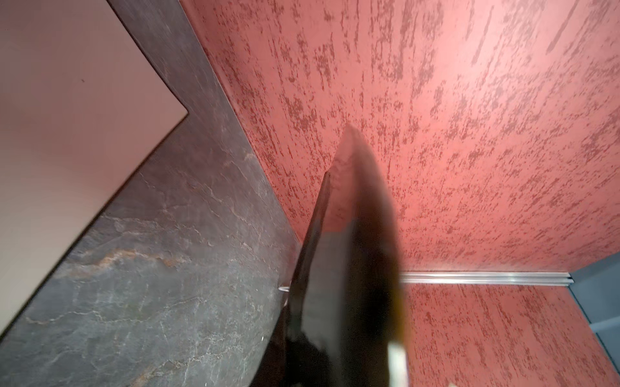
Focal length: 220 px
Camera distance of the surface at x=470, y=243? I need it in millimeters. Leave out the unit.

677

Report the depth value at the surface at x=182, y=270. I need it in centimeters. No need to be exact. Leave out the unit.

26

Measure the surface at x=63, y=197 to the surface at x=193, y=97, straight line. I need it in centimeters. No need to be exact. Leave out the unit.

19

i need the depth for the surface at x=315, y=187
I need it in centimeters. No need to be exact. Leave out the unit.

56

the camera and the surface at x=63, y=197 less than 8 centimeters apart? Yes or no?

no

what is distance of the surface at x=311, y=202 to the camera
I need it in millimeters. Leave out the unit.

605

